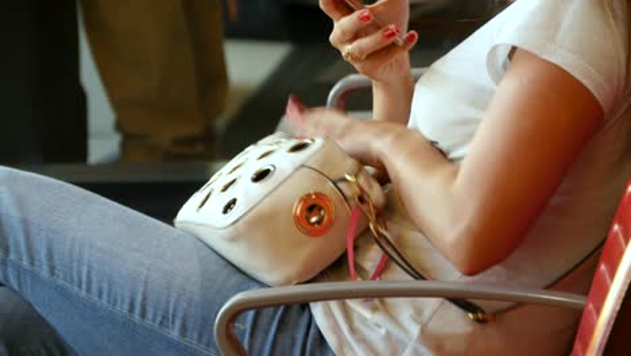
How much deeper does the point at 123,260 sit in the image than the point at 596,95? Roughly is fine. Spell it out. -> twenty-two centimetres
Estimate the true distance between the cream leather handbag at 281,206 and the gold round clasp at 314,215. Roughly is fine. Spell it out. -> four centimetres
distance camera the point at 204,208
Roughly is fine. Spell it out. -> one hundred sixty-four centimetres
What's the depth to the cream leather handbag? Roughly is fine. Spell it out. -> one hundred fifty-eight centimetres
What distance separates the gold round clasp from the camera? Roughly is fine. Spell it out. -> one hundred fifty-eight centimetres
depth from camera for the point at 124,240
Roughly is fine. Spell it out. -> one hundred sixty-five centimetres
